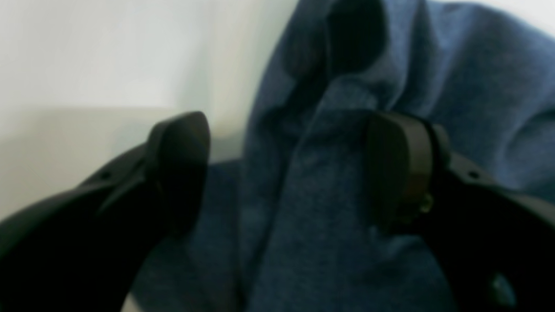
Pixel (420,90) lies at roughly 0.10 metres from the camera.
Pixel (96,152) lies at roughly 0.12 metres from the camera.
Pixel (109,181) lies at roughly 0.07 metres from the camera.
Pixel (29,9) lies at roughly 0.11 metres from the camera.
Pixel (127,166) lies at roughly 0.08 metres from the camera.
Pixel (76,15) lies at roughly 0.11 metres from the camera.
